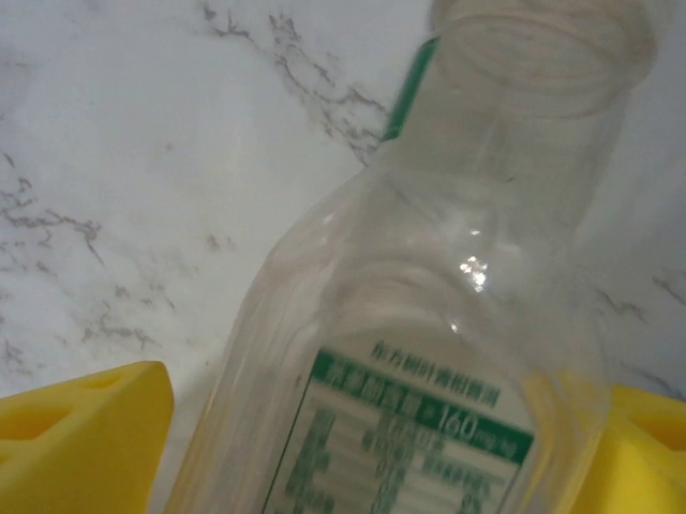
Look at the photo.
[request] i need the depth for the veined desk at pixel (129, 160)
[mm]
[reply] 116 millimeters
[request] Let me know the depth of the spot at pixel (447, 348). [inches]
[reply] 2.9 inches
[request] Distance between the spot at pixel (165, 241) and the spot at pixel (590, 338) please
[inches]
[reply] 4.6 inches
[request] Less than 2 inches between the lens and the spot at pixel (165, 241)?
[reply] no
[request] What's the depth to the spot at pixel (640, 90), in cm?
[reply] 10.5 centimeters
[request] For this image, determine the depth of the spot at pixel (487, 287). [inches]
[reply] 4.0 inches
